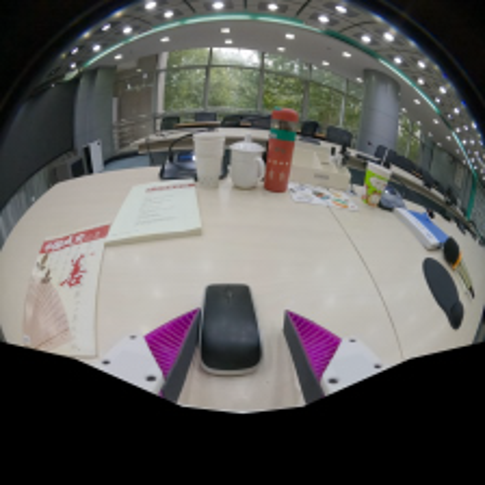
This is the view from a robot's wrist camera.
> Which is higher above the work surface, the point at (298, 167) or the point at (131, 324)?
the point at (298, 167)
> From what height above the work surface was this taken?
about 7.6 in
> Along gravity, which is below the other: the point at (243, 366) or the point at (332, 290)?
the point at (332, 290)
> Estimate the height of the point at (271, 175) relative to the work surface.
about 1.8 in
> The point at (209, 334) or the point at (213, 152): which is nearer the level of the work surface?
the point at (209, 334)
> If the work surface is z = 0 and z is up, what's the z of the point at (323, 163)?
about 2.6 in
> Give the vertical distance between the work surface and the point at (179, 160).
about 1.7 in
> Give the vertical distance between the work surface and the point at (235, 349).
about 1.6 in
